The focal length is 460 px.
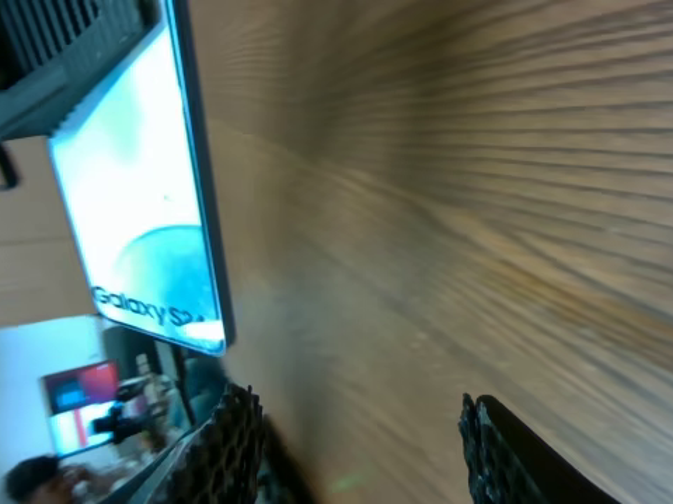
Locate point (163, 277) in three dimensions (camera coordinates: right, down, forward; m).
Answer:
(-0.065, 0.010, 0.179)

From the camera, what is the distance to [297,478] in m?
0.52

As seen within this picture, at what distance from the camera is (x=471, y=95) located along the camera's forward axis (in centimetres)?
20.9

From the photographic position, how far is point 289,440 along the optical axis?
1.719 feet

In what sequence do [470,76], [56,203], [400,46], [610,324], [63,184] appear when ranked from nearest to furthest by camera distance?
[610,324] < [63,184] < [470,76] < [400,46] < [56,203]

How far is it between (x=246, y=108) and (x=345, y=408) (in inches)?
12.84

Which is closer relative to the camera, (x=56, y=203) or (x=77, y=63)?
(x=77, y=63)

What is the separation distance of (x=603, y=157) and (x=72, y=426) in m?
2.53

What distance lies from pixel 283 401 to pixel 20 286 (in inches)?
21.30

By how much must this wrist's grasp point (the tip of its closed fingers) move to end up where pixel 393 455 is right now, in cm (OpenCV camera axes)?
(3.3, 11.1, 22.8)

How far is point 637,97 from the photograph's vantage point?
0.471 ft

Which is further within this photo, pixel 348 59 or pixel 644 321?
pixel 348 59

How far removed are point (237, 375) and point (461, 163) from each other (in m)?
0.57

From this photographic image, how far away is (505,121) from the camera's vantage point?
19.4 centimetres

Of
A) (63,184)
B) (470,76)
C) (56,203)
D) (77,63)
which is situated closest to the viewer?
(77,63)

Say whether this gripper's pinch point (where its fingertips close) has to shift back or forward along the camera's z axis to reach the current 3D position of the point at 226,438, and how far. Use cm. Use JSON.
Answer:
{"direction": "back", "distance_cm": 2.1}

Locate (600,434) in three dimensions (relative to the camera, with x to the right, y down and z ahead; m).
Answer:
(0.106, 0.073, 0.173)

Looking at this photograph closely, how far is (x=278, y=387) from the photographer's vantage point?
0.53 meters

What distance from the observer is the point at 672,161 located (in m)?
0.14

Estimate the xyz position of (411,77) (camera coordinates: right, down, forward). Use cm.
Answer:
(4.1, -9.6, 24.6)

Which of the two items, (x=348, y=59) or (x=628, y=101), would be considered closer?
(x=628, y=101)

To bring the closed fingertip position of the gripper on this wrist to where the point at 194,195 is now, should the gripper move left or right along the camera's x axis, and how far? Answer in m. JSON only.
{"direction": "left", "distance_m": 0.054}

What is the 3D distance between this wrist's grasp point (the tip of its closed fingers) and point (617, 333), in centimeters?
11.8

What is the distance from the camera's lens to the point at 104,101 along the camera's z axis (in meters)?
0.16

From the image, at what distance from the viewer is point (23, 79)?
0.15 meters

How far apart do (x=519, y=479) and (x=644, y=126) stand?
0.13 meters
